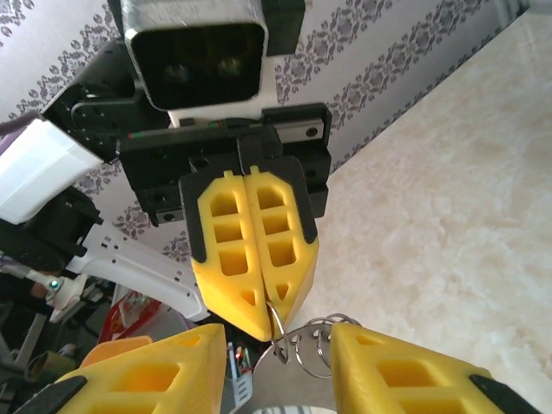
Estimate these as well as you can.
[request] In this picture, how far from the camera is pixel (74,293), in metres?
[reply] ~1.273 m
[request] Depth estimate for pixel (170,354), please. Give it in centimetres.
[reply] ~7.2 cm
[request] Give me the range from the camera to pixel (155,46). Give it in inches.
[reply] ~4.2 in
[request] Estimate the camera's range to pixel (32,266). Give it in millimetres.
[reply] ~387 mm
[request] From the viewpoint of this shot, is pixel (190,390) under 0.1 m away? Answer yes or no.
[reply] Yes
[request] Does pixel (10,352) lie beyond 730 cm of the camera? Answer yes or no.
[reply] No
